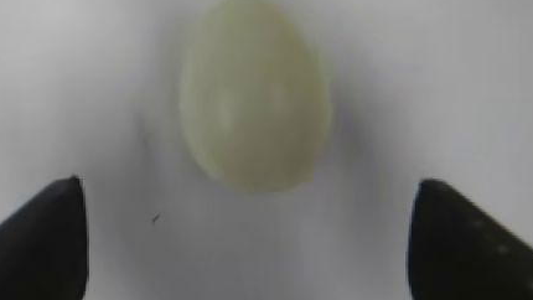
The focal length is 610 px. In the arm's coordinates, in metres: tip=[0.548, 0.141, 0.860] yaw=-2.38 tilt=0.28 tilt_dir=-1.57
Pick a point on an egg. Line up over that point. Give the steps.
Egg: pixel (254, 133)
Going straight down, the gripper lands at: (192, 120)
Offset right in the image ~ 0.013 m
Offset up in the image ~ 0.006 m (as if seen from straight overhead; perspective puts the point's pixel below the landing spot)
Image right, in the arm's axes = (cos(yaw), sin(yaw)) = (cos(-2.38), sin(-2.38)) = (-0.724, -0.690)
Image up, in the arm's axes = (-sin(yaw), cos(yaw)) = (0.690, -0.724)
Move = offset right * image right + offset up * image up = 0.013 * (-0.724, -0.690) + 0.006 * (0.690, -0.724) = (-0.005, -0.013) m
New position = tip + move = (0.548, 0.141) + (-0.005, -0.013) = (0.543, 0.128) m
Distance to move = sqrt((-0.005)**2 + (-0.013)**2) = 0.014 m
Lined up before the move (within 0.02 m)? 0.014 < 0.02, so yes
